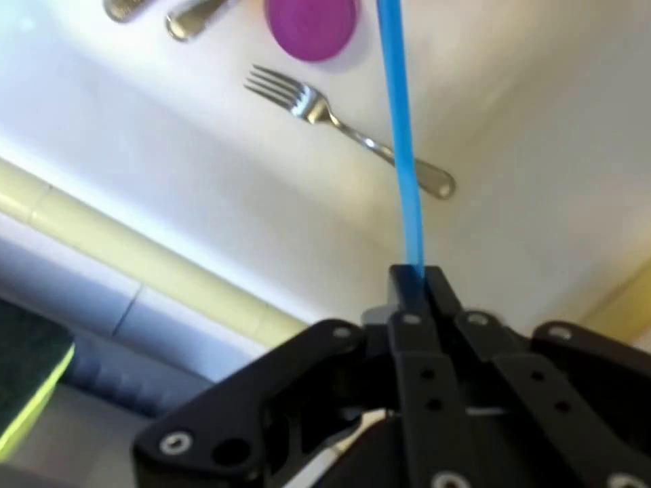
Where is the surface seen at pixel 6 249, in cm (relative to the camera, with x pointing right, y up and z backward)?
(-18.8, -0.3, -29.2)

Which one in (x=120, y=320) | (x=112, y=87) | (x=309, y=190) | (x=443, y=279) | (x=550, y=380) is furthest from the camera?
(x=309, y=190)

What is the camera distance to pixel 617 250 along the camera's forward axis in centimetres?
43.6

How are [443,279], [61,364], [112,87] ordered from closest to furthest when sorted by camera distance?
1. [443,279]
2. [61,364]
3. [112,87]

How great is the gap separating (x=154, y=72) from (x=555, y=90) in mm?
345

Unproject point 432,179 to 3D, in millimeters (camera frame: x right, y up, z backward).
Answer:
(100, 61, -468)

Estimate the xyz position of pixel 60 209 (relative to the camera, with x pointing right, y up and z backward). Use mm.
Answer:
(-158, 21, -296)

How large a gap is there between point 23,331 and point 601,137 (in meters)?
0.475

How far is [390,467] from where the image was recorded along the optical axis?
82 mm

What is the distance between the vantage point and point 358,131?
44.8cm

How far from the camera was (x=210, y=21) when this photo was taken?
401 mm

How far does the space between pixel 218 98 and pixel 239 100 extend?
17 mm

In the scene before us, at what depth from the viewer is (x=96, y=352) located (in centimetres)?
26.6

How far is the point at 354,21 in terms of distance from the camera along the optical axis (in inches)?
13.14

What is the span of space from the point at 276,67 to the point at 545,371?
37.6 cm

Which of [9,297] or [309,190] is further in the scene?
[309,190]

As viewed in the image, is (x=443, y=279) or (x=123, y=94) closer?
(x=443, y=279)

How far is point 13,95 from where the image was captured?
1.044 ft

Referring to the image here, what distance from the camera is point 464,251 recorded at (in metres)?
0.495

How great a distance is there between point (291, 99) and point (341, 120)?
48 mm

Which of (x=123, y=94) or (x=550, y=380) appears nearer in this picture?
(x=550, y=380)

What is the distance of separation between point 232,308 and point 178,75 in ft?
0.698

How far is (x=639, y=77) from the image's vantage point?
0.432m
